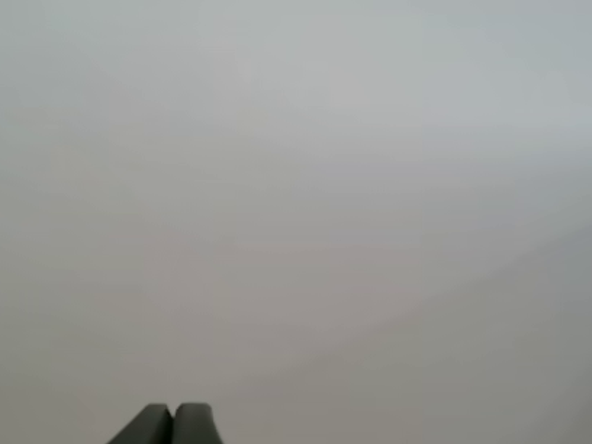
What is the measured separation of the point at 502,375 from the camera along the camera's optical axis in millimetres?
492

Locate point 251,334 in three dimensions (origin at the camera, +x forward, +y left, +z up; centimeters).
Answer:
(45.3, 3.6, -9.2)

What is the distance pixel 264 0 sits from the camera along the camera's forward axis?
18.92 inches

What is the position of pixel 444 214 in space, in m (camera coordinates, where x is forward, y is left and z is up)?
(0.486, -0.123, 0.005)

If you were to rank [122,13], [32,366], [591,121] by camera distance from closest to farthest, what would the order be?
[32,366] → [122,13] → [591,121]

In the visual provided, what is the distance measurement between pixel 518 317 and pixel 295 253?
20.2cm

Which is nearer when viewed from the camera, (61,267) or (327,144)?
(61,267)

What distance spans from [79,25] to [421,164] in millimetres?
298

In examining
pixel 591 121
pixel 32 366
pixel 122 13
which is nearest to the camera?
pixel 32 366

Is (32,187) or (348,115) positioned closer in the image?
(32,187)

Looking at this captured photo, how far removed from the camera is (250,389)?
45.2 centimetres

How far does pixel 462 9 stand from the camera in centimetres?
50.2

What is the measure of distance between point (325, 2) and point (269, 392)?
328 mm

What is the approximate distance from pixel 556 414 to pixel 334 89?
34.2 cm

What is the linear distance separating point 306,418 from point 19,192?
29.6 centimetres

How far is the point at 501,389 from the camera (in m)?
0.492

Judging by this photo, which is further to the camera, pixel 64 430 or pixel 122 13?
pixel 122 13

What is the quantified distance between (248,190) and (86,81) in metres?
0.154

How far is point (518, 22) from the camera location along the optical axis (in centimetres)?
51.4

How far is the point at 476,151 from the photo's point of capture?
1.624 feet

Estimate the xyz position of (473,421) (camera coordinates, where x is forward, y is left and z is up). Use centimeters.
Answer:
(48.8, -15.3, -17.3)

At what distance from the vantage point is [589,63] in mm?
522

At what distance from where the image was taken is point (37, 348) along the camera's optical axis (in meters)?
0.423
